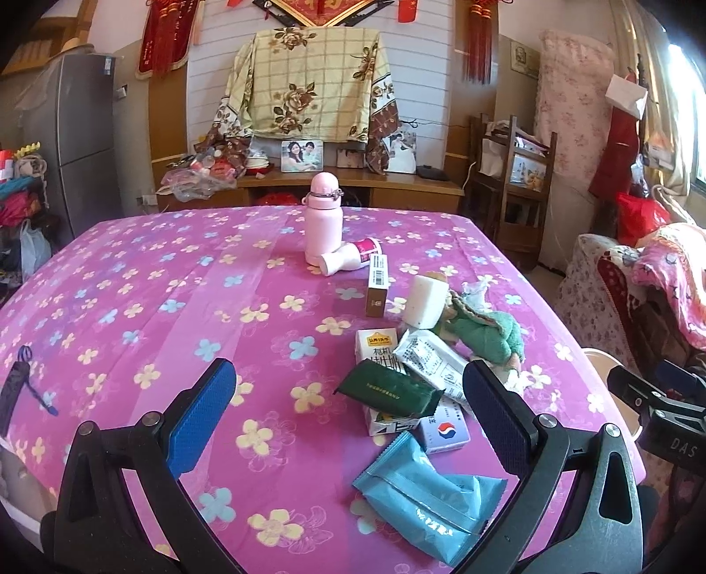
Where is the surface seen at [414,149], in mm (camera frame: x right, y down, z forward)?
(416, -896, 1558)

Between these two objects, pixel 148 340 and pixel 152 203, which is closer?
pixel 148 340

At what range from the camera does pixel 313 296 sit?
0.419 metres

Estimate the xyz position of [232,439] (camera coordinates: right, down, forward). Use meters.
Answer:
(-0.114, 0.147, 0.217)

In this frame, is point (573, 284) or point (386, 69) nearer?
point (573, 284)

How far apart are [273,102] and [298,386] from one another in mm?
1594

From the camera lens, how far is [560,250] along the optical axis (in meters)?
1.340

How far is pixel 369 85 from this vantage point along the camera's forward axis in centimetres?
118.4

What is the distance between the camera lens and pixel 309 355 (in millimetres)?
320

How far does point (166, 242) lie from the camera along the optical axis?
573 millimetres

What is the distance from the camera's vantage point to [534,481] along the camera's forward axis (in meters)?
0.040

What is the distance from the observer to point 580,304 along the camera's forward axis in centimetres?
77.0

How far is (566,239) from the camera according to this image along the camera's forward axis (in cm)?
130.5

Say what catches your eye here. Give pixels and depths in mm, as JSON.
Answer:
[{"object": "dark green pouch", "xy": [388, 391], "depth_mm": 212}, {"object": "pink bottle", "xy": [323, 219], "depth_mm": 445}, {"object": "blue packet", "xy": [424, 490], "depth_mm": 166}]

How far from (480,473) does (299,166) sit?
161.8cm

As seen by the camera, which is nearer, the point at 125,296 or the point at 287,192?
the point at 125,296

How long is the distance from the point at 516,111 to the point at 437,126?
0.654 meters

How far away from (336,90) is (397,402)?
1606 mm
